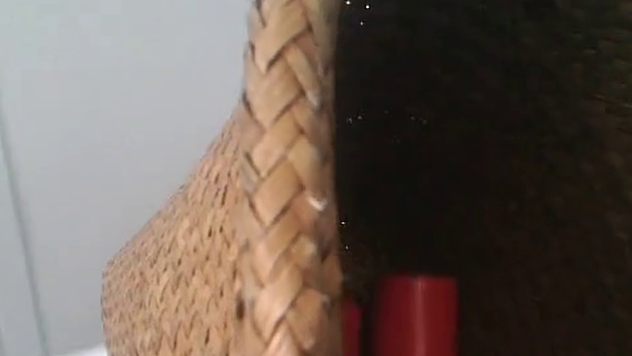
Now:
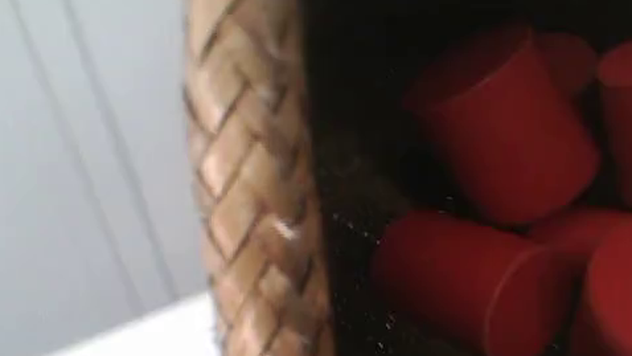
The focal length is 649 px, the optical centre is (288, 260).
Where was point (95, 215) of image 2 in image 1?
[11, 179]
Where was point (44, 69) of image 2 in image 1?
out of view
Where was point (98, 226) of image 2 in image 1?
[13, 192]
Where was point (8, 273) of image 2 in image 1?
out of view
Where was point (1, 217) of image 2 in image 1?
out of view
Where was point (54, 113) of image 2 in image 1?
out of view
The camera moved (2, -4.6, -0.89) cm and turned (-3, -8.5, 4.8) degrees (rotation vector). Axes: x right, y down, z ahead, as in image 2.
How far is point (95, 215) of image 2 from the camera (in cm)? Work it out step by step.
Match in image 1: (11, 179)
Lens distortion: small
Corrected for the turn = (11, 179) rotated by (3, 8.5, -4.8) degrees = (110, 168)
Disparity in y = 168 − 215 = -47 px
Pixels from centre = 168 − 260 = -92 px
Depth = (focal length × move down − pixels from centre × move ahead) / disparity = (649 × (-4.6) − (-92) × (-0.89)) / (-47) = (-2985.4 − 81.88) / (-47) = -3067.28 / (-47) = 65.3 cm
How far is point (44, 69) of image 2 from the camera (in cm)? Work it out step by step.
Match in image 1: out of view, so can't triangulate
Depth ≈ 61.4 cm
